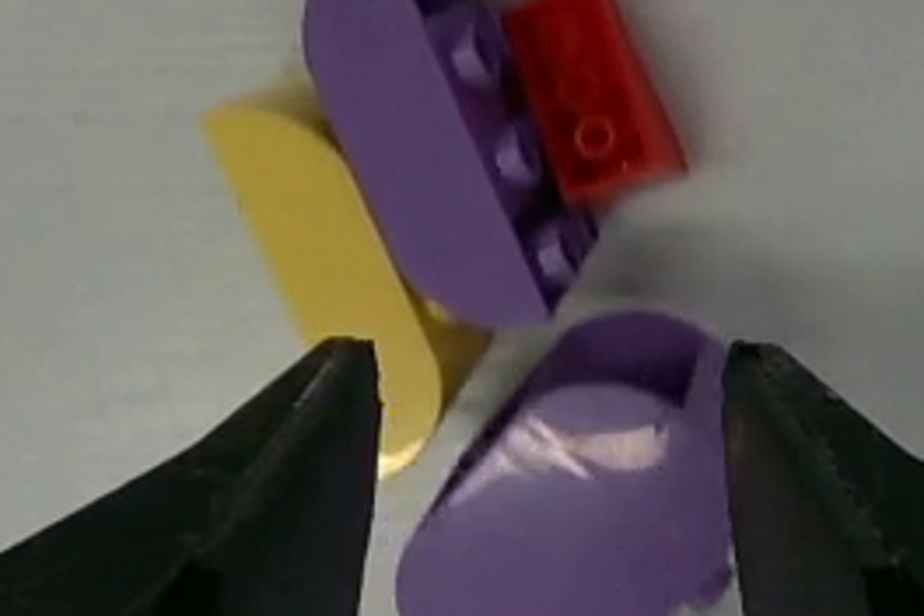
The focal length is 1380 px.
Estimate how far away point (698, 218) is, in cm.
22.3
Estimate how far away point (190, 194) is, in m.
0.24
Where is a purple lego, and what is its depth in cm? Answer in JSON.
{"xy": [428, 117], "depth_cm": 19.6}
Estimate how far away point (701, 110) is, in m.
0.22
